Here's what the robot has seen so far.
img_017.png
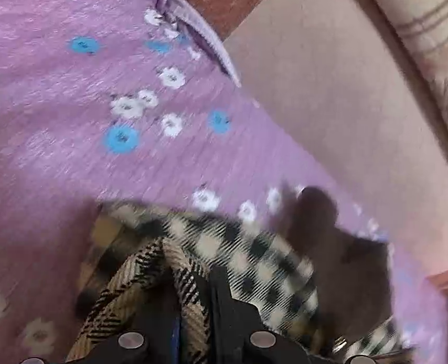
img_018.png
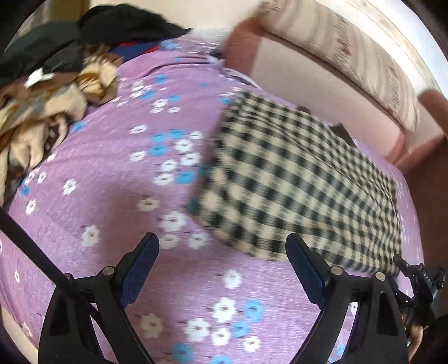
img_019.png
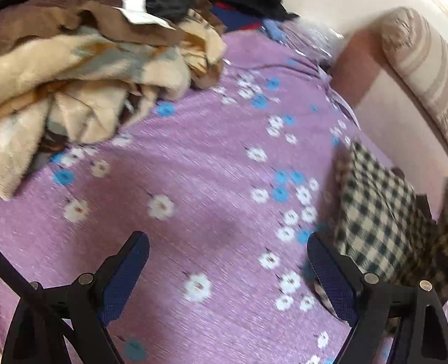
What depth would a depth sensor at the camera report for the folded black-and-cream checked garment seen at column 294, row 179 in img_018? 19.6 centimetres
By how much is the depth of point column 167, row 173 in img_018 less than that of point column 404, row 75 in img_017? 11.3 centimetres
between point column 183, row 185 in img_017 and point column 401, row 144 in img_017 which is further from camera point column 401, row 144 in img_017
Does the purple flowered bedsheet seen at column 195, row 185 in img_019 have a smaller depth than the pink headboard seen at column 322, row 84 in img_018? yes
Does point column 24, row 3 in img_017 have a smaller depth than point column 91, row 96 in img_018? yes
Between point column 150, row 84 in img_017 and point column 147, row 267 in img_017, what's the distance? 17.2 centimetres
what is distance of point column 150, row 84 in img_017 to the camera 24.6 centimetres
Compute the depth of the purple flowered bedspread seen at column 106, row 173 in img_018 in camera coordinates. 18.5 centimetres
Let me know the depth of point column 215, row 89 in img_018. 35.2 centimetres
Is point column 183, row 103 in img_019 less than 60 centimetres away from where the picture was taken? yes
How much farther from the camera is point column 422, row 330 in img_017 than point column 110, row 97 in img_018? 20.7 centimetres
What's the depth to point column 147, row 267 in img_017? 11.8 centimetres
